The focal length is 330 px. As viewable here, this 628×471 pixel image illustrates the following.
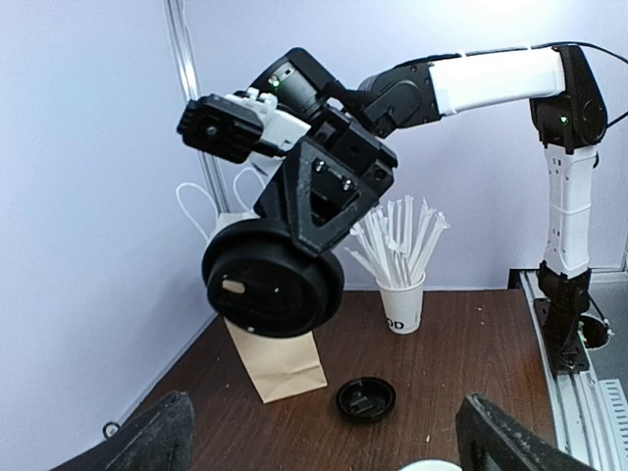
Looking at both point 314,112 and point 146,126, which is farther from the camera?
point 146,126

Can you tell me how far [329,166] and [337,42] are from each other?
54.3 cm

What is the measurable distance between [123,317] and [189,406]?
586 millimetres

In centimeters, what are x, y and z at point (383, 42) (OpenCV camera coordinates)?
(12.2, -41.0, 57.5)

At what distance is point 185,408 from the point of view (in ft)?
0.30

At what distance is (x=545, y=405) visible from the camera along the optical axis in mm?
366

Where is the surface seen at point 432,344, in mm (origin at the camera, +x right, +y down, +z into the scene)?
(195, 178, 550)

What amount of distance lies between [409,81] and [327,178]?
0.14m

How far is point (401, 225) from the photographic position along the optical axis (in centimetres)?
58.7

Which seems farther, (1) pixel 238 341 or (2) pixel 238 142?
(1) pixel 238 341

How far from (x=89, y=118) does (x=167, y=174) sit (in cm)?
23.2

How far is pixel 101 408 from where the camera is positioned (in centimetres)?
47.6

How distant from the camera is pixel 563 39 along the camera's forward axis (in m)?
0.45

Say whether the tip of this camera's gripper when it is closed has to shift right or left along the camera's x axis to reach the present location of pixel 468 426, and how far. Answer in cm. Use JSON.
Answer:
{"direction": "right", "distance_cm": 4.3}

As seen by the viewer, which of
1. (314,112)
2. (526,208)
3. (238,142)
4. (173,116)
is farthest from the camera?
(173,116)

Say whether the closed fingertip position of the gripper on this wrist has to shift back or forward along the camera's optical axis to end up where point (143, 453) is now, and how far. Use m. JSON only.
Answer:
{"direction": "back", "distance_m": 0.030}

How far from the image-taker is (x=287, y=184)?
0.20m

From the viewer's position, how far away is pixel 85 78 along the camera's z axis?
0.47m

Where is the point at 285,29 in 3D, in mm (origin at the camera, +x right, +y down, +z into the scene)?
(-83, -471, 615)

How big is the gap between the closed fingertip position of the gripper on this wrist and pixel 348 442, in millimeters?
387

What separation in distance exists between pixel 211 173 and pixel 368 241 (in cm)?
48.8

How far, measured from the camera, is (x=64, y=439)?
38.7 cm

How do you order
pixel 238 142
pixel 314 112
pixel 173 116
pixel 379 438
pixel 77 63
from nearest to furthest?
pixel 238 142 < pixel 314 112 < pixel 379 438 < pixel 77 63 < pixel 173 116

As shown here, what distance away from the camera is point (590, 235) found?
1.881 feet

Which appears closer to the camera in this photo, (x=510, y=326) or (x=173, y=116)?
(x=510, y=326)

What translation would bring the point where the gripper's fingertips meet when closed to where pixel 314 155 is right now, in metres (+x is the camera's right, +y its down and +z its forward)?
(-0.006, -0.110, 0.110)

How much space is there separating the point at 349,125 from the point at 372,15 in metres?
0.52
